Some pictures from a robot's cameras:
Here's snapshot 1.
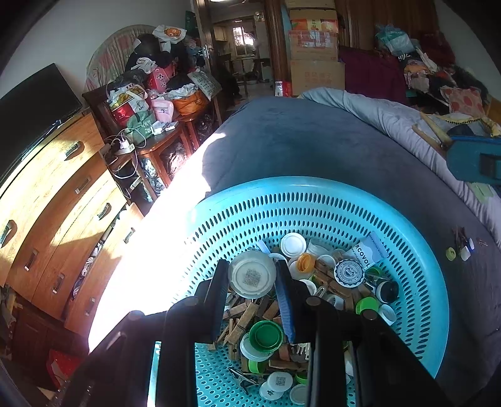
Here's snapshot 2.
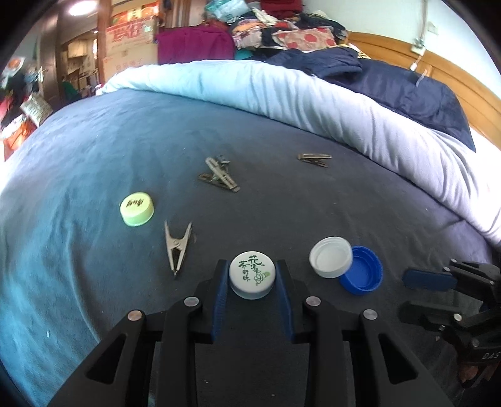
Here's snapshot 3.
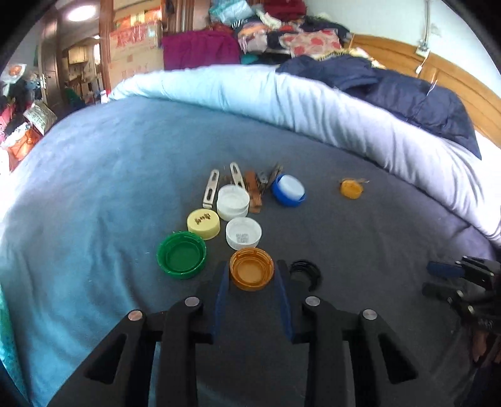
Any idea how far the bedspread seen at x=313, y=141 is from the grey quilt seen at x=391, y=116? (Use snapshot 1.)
Approx. 40.8 cm

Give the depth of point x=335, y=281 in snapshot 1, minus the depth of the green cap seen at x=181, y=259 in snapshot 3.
8.2 cm

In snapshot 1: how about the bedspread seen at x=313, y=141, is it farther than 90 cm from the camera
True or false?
False

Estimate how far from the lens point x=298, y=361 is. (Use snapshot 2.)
Approx. 8.6 cm

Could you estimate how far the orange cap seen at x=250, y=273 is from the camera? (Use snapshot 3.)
Approx. 11.9 cm

